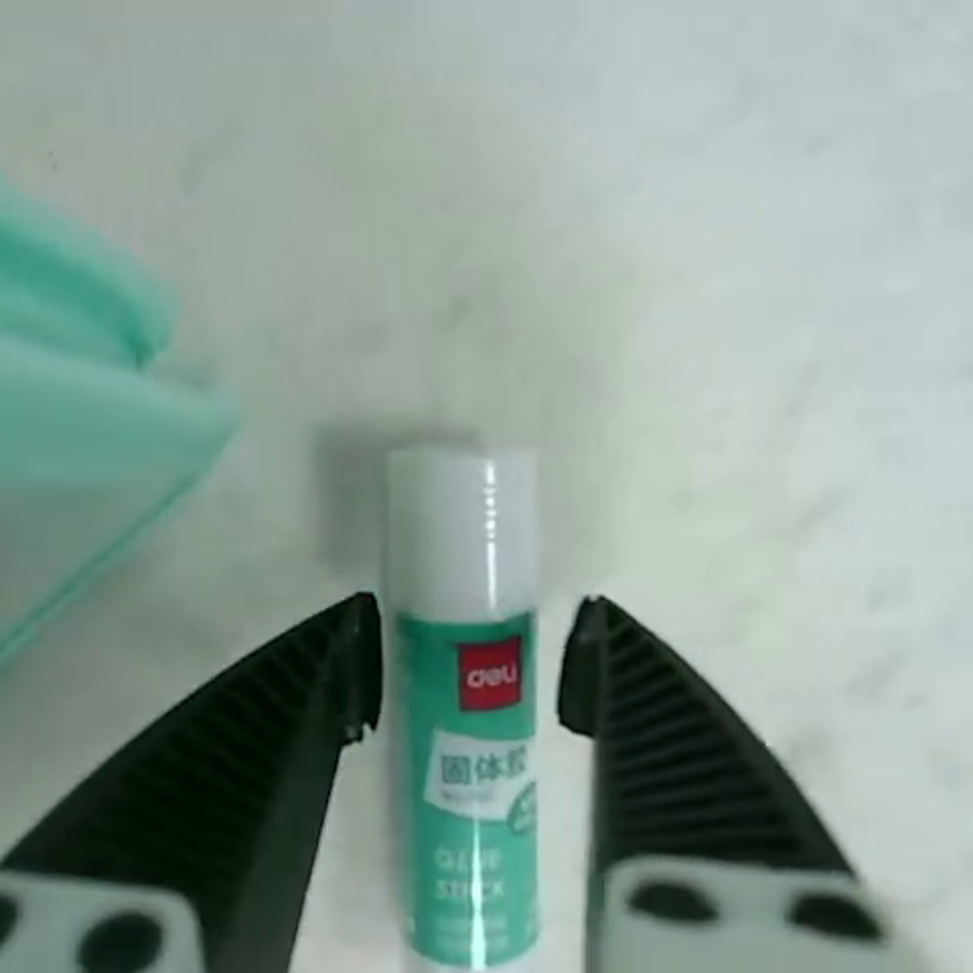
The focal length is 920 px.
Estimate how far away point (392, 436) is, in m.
0.166
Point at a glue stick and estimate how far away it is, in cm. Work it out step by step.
Pixel: (461, 507)
Edges: (400, 710), (534, 709)
Apparent span = sqrt((534 - 400)**2 + (710 - 709)**2) = 134 px
Physical span ~ 2.1 cm
Depth = focal length * physical span / apparent span = 920 * 2.1 / 134 = 14.4 cm
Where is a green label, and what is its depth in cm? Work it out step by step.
Pixel: (465, 674)
Edges: (402, 793), (536, 791)
Apparent span = sqrt((536 - 402)**2 + (793 - 791)**2) = 134 px
Physical span ~ 2.2 cm
Depth = focal length * physical span / apparent span = 920 * 2.2 / 134 = 15.1 cm
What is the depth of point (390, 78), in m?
0.156
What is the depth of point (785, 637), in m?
0.175
